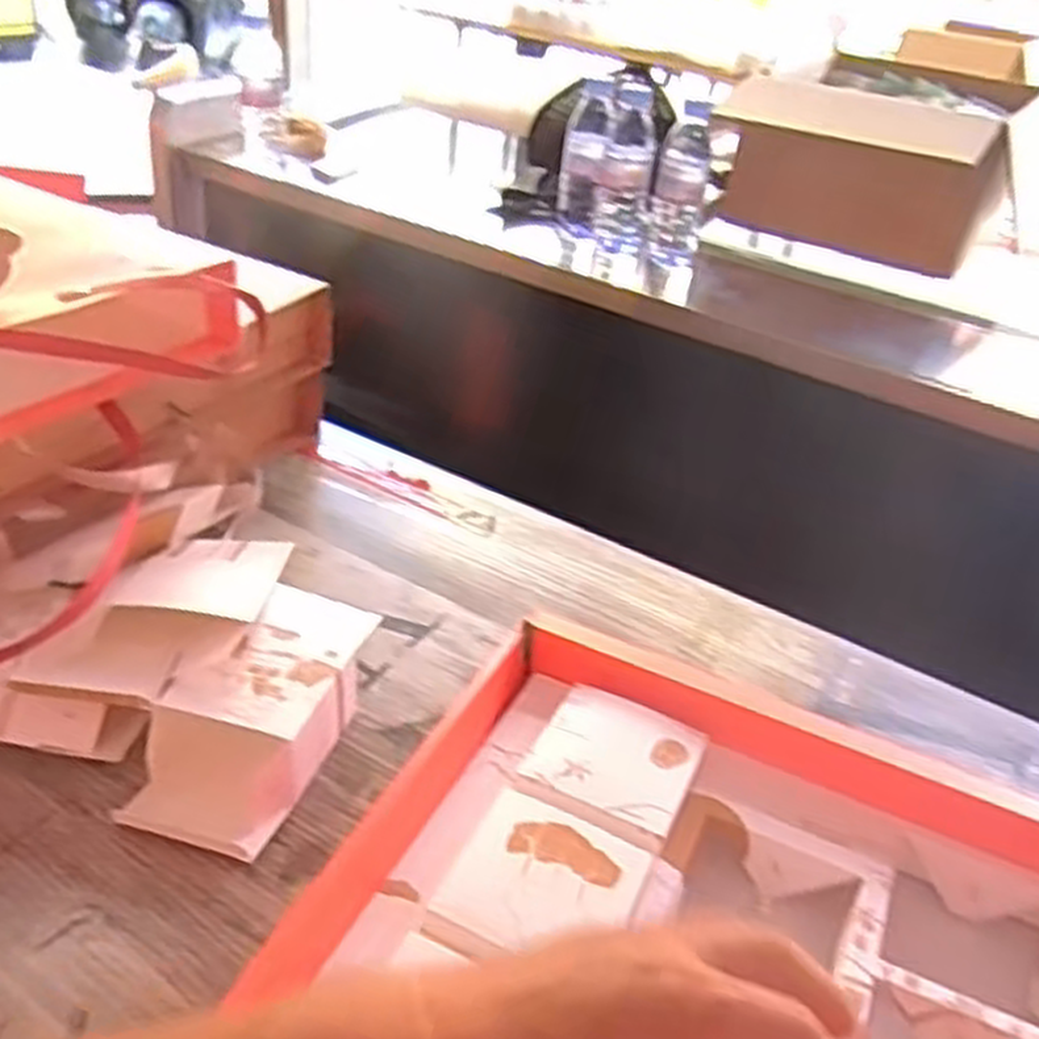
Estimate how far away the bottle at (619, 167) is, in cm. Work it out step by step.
Endpoints: (639, 81), (611, 254)
Real size ≈ 20.8 cm
Size in the image = √((639 − 611)² + (254 − 81)²) = 175 px
Focal length ≈ 1000 px
Depth = focal length × real size ÷ size in the image = 1000 × 20.8 ÷ 175 = 118.9 cm
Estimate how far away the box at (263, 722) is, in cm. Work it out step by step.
Endpoints: (299, 589), (201, 849)
Real size ≈ 16.8 cm
Size in the image = √((299 − 201)² + (849 − 589)²) = 278 px
Depth = focal length × real size ÷ size in the image = 1000 × 16.8 ÷ 278 = 60.4 cm
